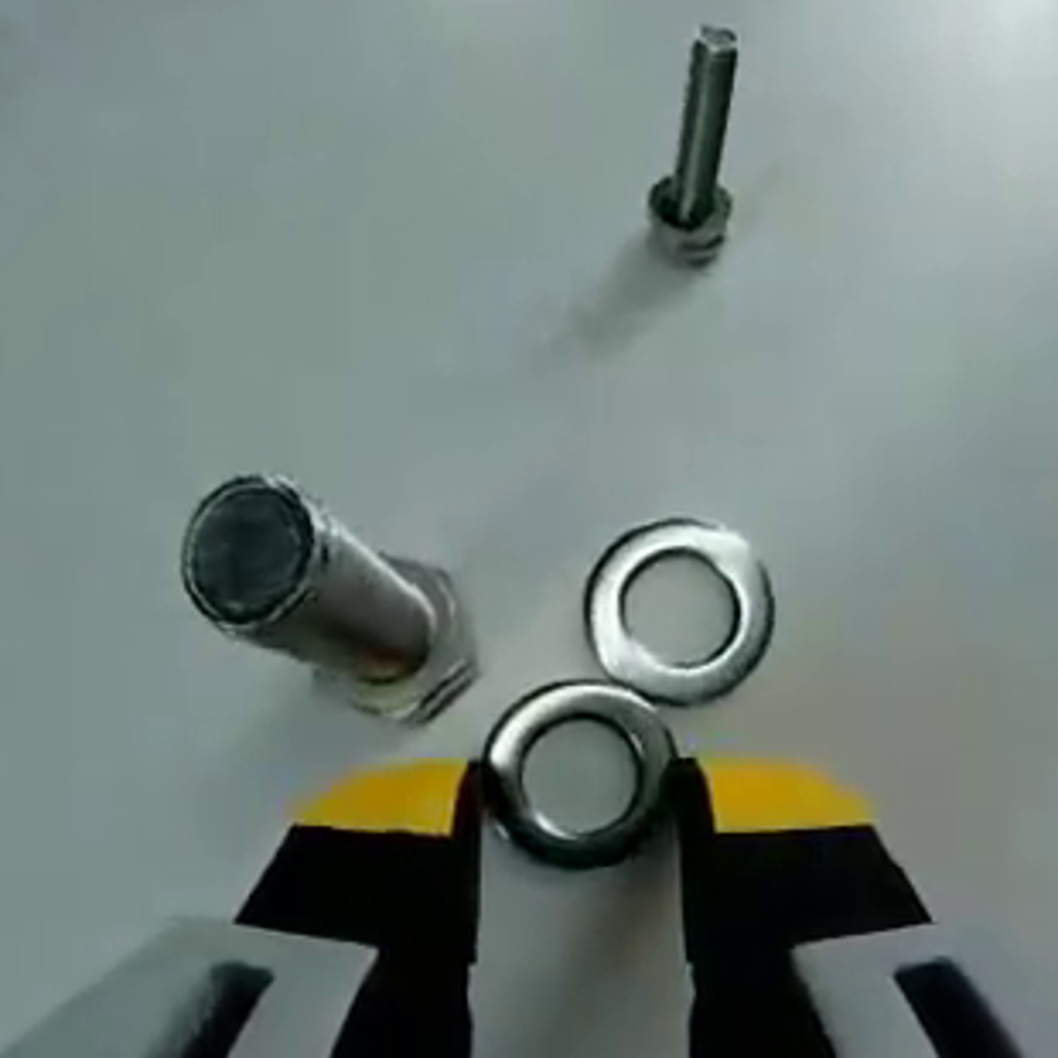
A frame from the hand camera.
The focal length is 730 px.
Plotting raw top-origin pixel (x, y) centers on a standard y-up chart, which point sits nearer the chart's top, the metal cylinder @ [715, 52] or the washer @ [677, 684]? Answer in JSON.
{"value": "the washer"}

Suppose the metal cylinder @ [715, 52] gets flicked horizontally so it crosses the whole picture before leaving. Does it go right or left? Answer in JSON.
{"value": "left"}

